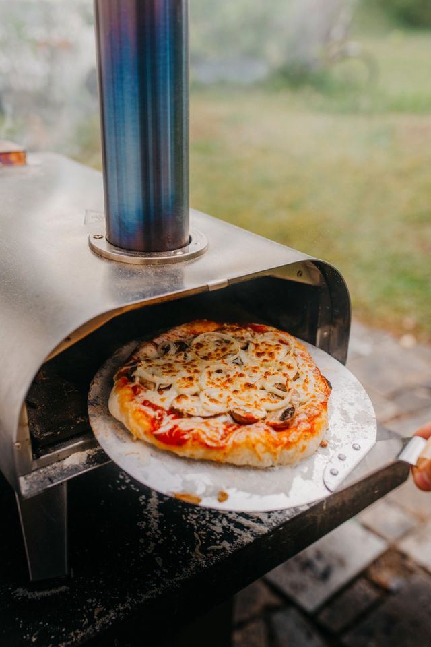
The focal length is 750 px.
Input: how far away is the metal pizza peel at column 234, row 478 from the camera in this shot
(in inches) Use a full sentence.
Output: The estimated depth of the metal pizza peel at column 234, row 478 from the camera is 30 inches.
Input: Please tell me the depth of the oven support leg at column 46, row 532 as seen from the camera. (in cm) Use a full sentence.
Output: The oven support leg at column 46, row 532 is at a depth of 78 centimetres.
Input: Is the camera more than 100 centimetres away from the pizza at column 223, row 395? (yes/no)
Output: No
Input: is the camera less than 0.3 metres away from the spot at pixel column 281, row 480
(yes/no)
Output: No
